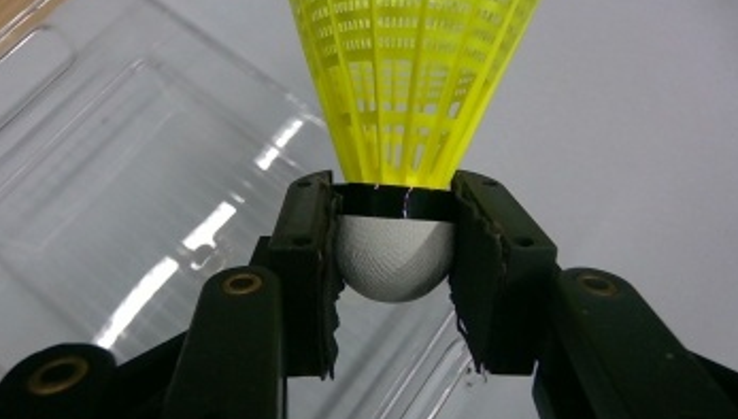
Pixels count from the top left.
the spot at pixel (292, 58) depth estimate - 11.6 inches
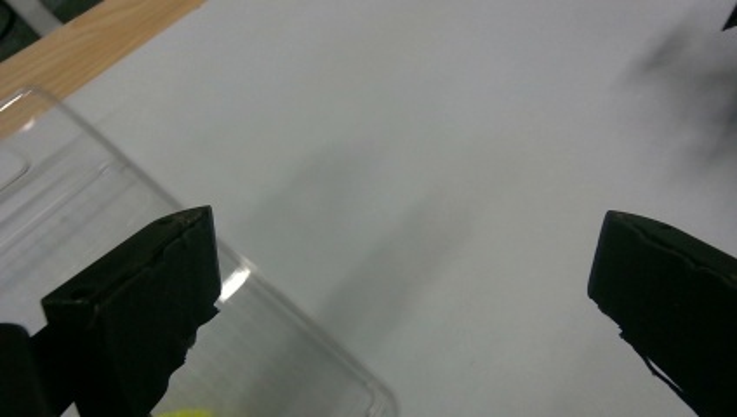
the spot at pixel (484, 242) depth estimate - 10.2 inches
